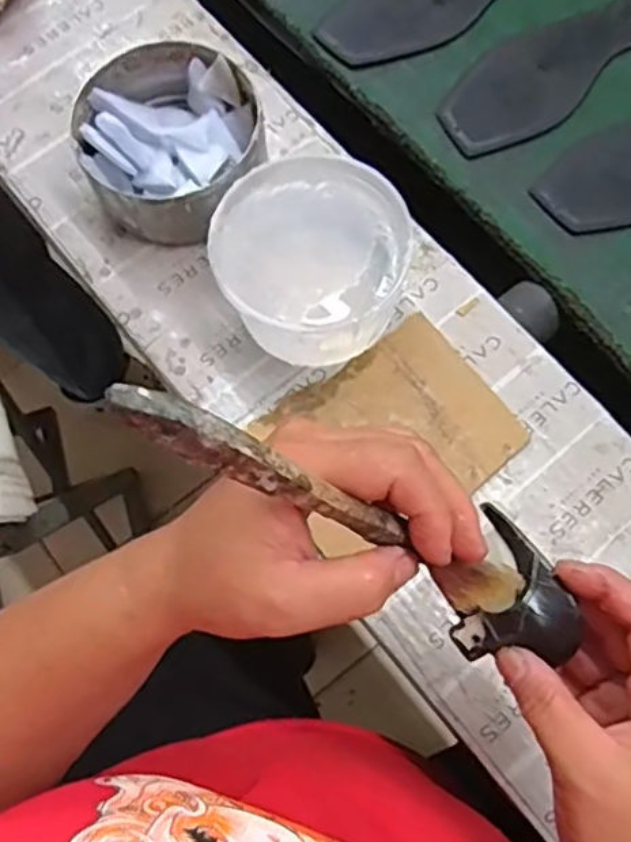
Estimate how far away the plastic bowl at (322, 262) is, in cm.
48.6
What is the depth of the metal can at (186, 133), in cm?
51.4
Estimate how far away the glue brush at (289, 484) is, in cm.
26.8
